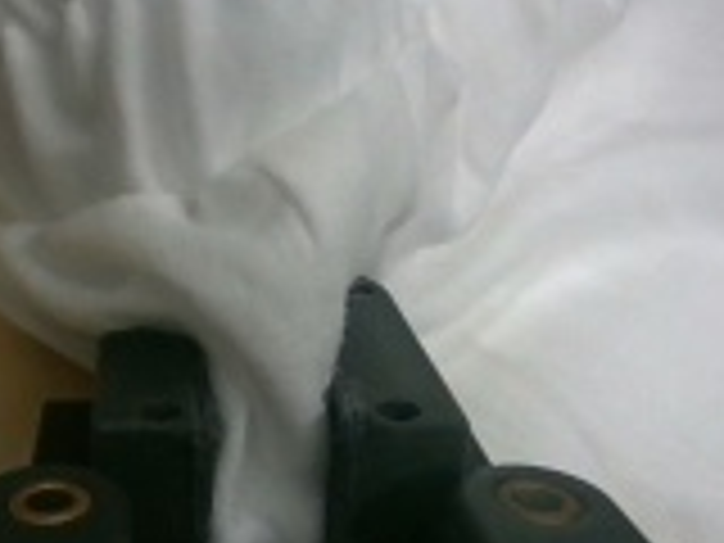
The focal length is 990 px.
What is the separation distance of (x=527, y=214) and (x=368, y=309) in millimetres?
51

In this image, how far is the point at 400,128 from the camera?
9.5 centimetres

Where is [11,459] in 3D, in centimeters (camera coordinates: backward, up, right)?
(-11.0, -2.2, -4.1)

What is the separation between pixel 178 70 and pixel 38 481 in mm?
34

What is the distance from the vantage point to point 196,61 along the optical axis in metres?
0.079

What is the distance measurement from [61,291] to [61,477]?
0.064ft

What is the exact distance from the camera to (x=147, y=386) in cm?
7.7

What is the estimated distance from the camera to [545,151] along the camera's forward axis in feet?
0.477

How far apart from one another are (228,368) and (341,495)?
0.046ft

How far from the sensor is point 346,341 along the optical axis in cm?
8.8

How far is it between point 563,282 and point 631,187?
0.022 meters

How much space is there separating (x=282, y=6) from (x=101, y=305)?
29 millimetres

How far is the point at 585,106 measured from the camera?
153mm

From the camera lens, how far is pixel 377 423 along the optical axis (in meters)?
0.075

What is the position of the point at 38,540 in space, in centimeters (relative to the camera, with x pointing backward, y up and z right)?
(-6.2, -1.8, -2.2)

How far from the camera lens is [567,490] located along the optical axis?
0.076m

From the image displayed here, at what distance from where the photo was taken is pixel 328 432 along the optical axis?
3.15 inches

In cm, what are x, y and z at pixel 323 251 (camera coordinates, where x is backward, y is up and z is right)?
(-8.4, 0.2, -0.4)
